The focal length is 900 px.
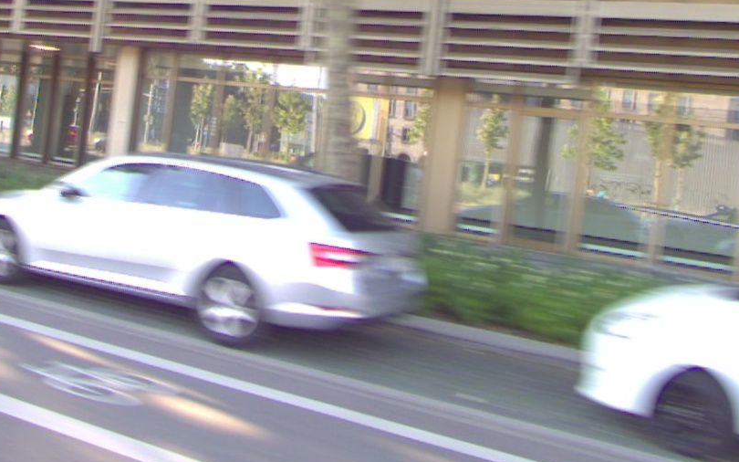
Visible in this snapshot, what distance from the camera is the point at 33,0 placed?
19.4 metres

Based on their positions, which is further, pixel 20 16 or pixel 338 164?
pixel 20 16

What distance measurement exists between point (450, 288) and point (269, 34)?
8.74m

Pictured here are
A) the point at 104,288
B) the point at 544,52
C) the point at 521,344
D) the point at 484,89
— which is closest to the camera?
the point at 104,288

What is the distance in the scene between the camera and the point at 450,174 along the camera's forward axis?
17070mm

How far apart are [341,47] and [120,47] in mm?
10334

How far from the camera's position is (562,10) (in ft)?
49.4

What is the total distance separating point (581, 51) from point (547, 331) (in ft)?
23.0

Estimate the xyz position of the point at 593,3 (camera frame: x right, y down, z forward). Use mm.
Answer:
(3550, -3537, 14889)

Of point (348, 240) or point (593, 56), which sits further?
point (593, 56)

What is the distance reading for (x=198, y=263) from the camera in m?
7.53

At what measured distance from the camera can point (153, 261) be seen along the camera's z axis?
7.72 meters

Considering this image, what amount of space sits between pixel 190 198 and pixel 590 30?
30.3 ft

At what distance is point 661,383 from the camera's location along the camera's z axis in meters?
6.42

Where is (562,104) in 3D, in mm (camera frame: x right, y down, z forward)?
(3688, -2386, 18141)

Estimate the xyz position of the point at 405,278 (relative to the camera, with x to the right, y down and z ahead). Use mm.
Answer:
(287, 386, 7859)

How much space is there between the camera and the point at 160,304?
8.25 m

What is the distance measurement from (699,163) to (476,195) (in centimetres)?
546

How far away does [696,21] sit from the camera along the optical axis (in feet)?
47.0

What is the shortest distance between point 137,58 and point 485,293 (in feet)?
41.2

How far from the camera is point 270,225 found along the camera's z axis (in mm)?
7368

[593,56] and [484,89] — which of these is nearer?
[593,56]

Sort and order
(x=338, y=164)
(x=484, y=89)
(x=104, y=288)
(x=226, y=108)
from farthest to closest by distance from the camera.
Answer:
1. (x=226, y=108)
2. (x=484, y=89)
3. (x=338, y=164)
4. (x=104, y=288)
